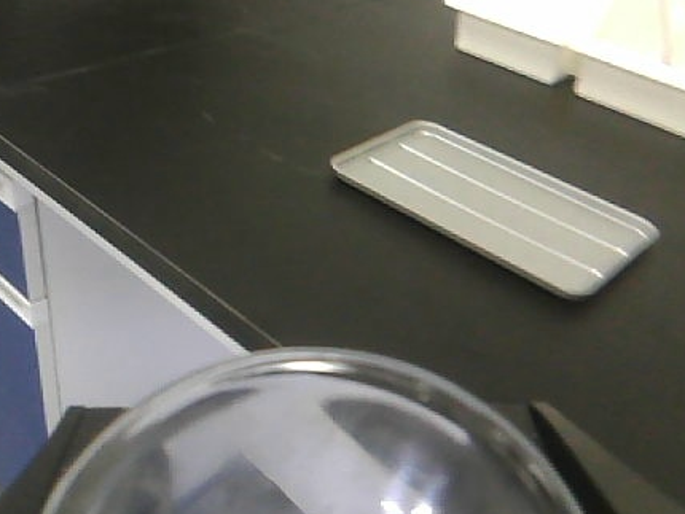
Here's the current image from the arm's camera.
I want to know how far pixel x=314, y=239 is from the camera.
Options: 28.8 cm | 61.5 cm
61.5 cm
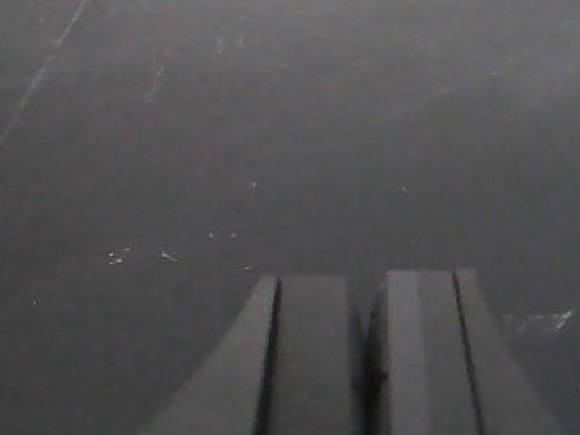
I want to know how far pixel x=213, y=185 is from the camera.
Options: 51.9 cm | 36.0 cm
36.0 cm
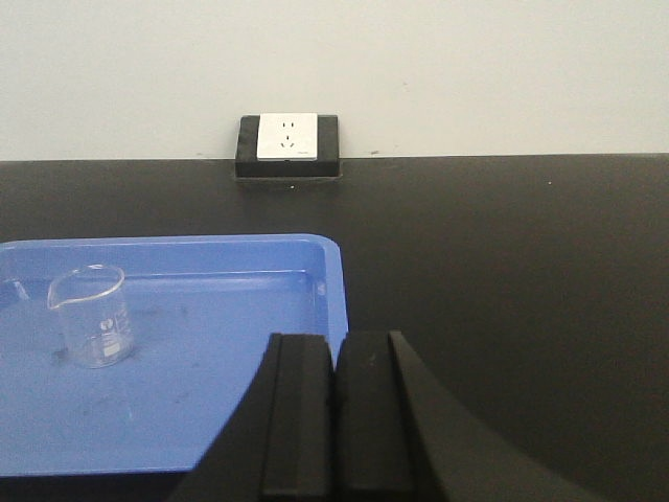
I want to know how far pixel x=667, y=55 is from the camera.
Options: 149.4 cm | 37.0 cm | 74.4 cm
74.4 cm
